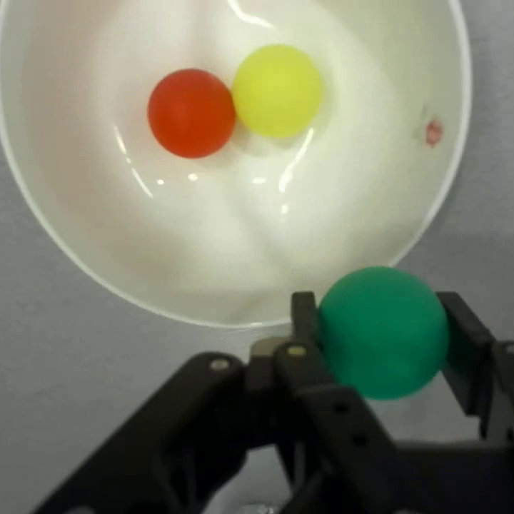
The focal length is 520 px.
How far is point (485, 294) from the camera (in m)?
0.29
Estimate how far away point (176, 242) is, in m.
0.26
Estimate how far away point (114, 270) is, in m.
0.22
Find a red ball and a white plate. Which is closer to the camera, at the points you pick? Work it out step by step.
Red ball: at (192, 108), depth ≈ 22.3 cm
White plate: at (224, 230), depth ≈ 26.8 cm
Comparison: 22.3 < 26.8
Closer: red ball
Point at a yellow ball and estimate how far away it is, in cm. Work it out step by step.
Location: (278, 88)
Edges: (264, 135), (291, 46)
Size in pixels = √((291 − 264)² + (135 − 46)²) = 93 px
Real size ≈ 3.8 cm
Depth = focal length × real size / size in pixels = 520 × 3.8 / 93 = 21.2 cm
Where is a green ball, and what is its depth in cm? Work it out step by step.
Location: (383, 316)
Edges: (379, 267), (390, 398)
Size in pixels = √((390 − 379)² + (398 − 267)²) = 131 px
Real size ≈ 3.8 cm
Depth = focal length × real size / size in pixels = 520 × 3.8 / 131 = 15.1 cm
